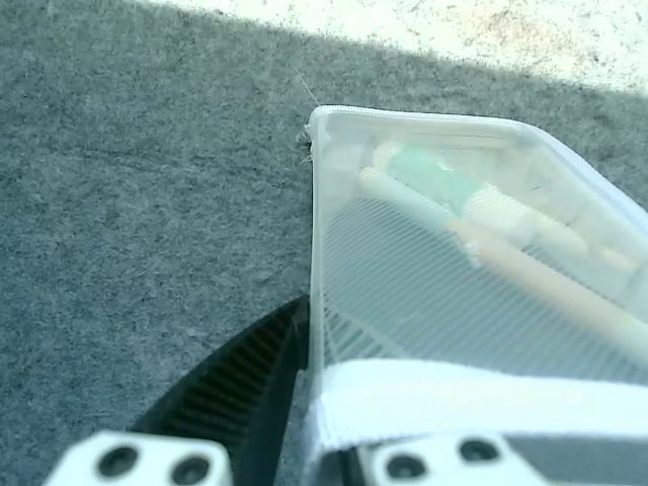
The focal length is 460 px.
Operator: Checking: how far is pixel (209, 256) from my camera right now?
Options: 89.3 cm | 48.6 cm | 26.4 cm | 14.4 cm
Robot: 26.4 cm
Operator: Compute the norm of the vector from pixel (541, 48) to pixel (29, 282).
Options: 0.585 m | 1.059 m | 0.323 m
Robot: 0.323 m
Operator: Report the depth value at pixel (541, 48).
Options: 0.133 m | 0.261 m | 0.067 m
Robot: 0.261 m
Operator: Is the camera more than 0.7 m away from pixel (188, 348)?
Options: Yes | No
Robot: No
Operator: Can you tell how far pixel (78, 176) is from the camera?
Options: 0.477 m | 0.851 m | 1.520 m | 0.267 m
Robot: 0.267 m
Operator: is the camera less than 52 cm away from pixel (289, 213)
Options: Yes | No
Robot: Yes
